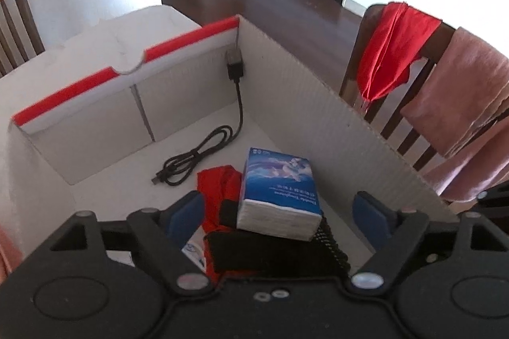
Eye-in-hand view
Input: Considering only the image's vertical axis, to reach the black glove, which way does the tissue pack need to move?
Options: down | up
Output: down
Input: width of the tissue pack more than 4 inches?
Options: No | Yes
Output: No
